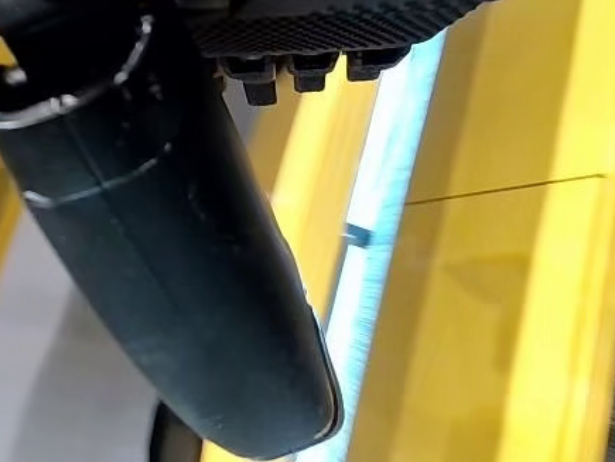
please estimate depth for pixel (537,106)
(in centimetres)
69.3 centimetres
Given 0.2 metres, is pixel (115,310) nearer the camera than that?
Yes
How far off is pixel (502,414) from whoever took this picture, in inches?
23.1 inches
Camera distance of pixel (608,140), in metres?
0.571 metres
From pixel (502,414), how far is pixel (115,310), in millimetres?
629 millimetres
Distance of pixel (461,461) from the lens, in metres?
0.625 metres
